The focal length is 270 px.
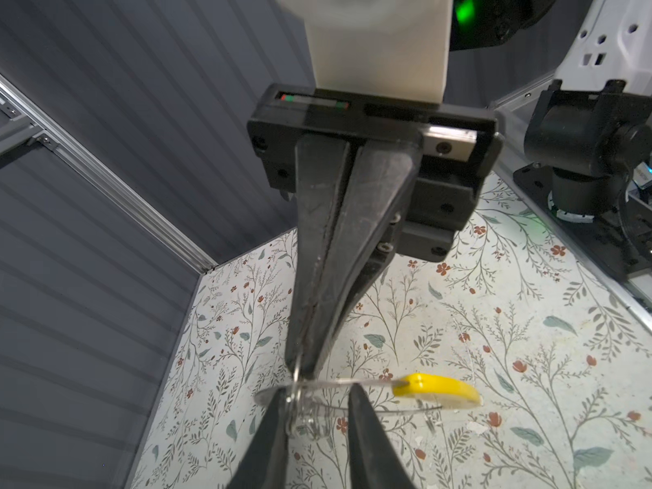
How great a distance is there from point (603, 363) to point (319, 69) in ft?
1.124

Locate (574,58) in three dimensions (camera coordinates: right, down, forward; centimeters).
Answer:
(22.9, -16.1, 26.1)

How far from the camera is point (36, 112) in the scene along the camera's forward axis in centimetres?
52.1

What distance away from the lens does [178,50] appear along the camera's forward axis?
0.480m

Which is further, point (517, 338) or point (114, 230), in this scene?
point (114, 230)

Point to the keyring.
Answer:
[371,384]

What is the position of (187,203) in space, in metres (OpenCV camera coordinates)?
(-0.354, -0.096, 0.688)

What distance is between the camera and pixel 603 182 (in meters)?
0.300

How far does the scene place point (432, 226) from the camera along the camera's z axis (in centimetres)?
13.8

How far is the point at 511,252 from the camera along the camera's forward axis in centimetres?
36.7

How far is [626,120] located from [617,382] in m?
0.217

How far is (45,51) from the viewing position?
0.469m

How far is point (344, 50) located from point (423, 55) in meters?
0.029

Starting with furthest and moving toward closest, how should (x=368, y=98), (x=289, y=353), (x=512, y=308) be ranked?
(x=512, y=308), (x=368, y=98), (x=289, y=353)

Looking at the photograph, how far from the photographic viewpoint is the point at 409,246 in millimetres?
144

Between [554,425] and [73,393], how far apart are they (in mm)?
668

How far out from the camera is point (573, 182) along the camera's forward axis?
31.2 centimetres

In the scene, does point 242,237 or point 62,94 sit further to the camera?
point 242,237

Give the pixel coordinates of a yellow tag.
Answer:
[438,390]
